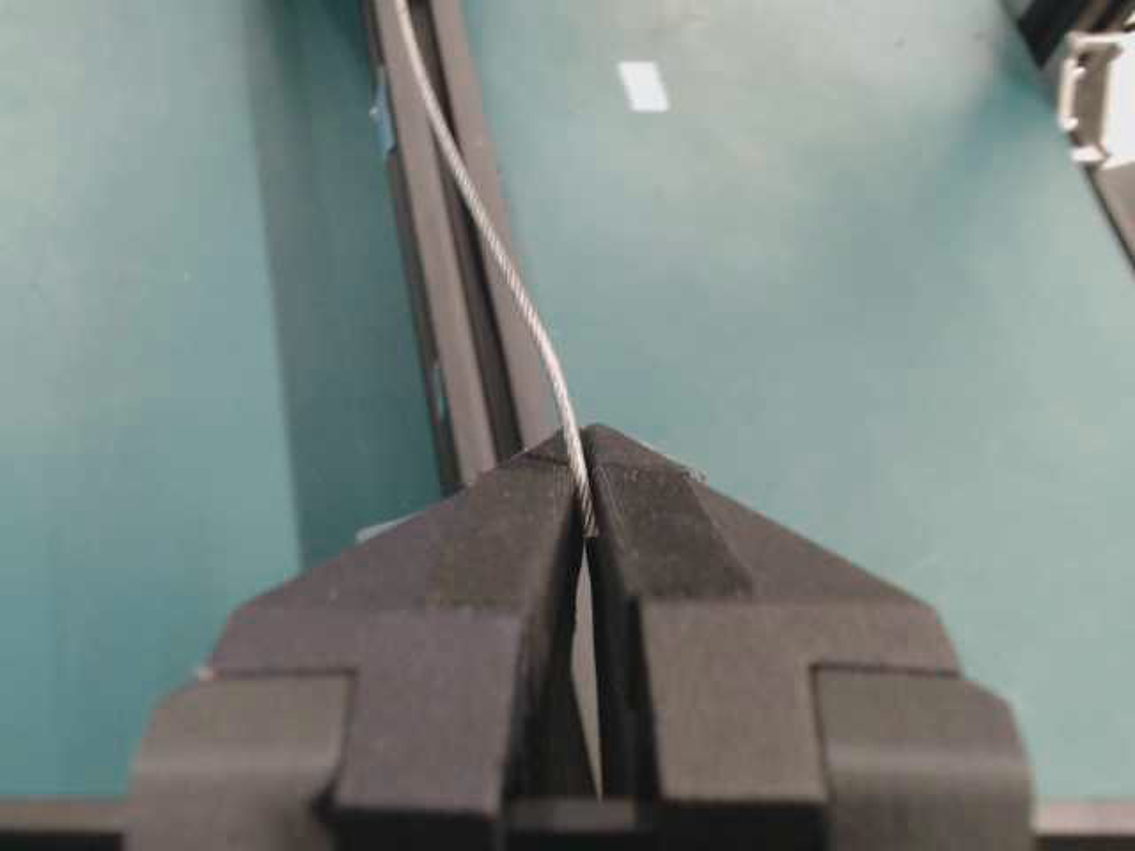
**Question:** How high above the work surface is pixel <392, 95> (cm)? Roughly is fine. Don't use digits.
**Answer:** Three centimetres.

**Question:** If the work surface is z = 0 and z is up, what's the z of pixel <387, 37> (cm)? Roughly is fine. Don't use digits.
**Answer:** Three centimetres.

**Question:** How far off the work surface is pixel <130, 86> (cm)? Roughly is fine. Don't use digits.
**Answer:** Zero centimetres.

